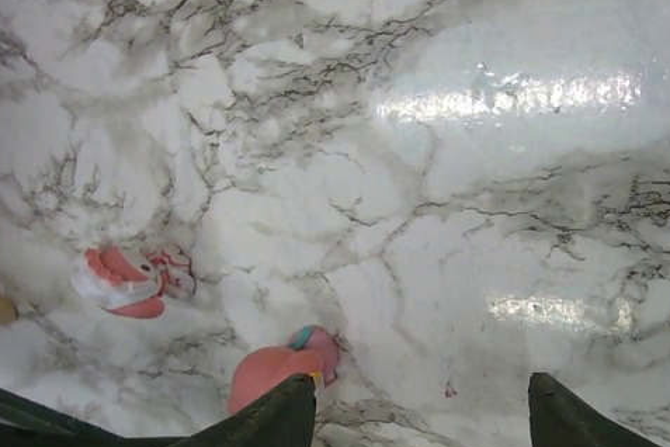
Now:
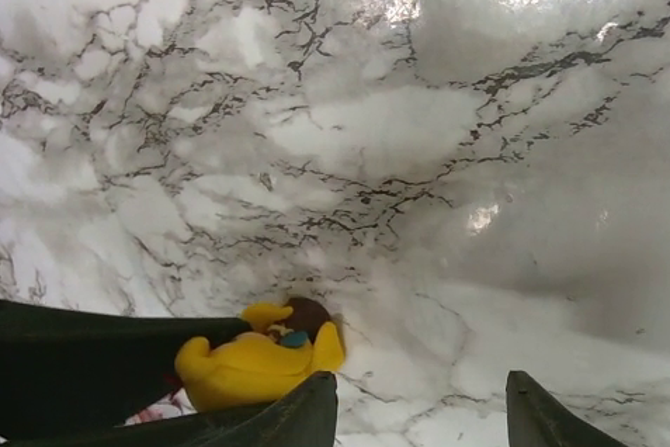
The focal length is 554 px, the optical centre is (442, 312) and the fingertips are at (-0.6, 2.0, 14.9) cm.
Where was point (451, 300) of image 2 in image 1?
[427, 115]
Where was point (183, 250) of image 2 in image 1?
[225, 116]
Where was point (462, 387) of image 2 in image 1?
[430, 194]
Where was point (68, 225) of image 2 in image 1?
[134, 114]
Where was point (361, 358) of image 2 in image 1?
[354, 186]
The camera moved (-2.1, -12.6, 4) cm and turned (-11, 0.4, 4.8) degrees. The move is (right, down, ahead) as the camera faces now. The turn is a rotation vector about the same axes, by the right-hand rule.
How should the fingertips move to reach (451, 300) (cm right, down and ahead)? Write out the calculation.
In image 1: (427, 115)
Lens distortion: small
Corrected for the turn = (427, 115) rotated by (11, -0.4, -4.8) degrees = (399, -13)
Shift in y = -13 - 300 = -313 px
Pixels from centre = -13 - 312 = -325 px
Depth = (focal length * move down - pixels from centre * move ahead) / shift = (554 * (-12.6) - (-325) * 4) / (-313) = (-6980.4 - (-1300)) / (-313) = -5680.4 / (-313) = 18.1 cm
Right of the camera = (x - centre x) * depth / focal length = (451 - 442) * 18.1 / 554 = 0.3 cm
Down from the camera = (y - centre y) * depth / focal length = (300 - 312) * 18.1 / 554 = -0.4 cm
From the fingertips = (right, down, depth) - fingertips = (0.3, -0.4, 18.1) - (-0.6, 2.0, 14.9) = (0.9, -2.4, 3.2) cm
Would closing now pinch that exact spot? no
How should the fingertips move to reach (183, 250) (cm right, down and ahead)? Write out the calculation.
In image 1: (225, 116)
Lens distortion: small
Corrected for the turn = (225, 116) rotated by (11, -0.4, -4.8) degrees = (179, 7)
Shift in y = 7 - 250 = -243 px
Pixels from centre = 7 - 312 = -305 px
Depth = (focal length * move down - pixels from centre * move ahead) / shift = (554 * (-12.6) - (-305) * 4) / (-243) = (-6980.4 - (-1220)) / (-243) = -5760.4 / (-243) = 23.7 cm
Right of the camera = (x - centre x) * depth / focal length = (183 - 442) * 23.7 / 554 = -11.1 cm
Down from the camera = (y - centre y) * depth / focal length = (250 - 312) * 23.7 / 554 = -2.7 cm
From the fingertips = (right, down, depth) - fingertips = (-11.1, -2.7, 23.7) - (-0.6, 2.0, 14.9) = (-10.5, -4.7, 8.8) cm
Would closing now pinch that exact spot? no
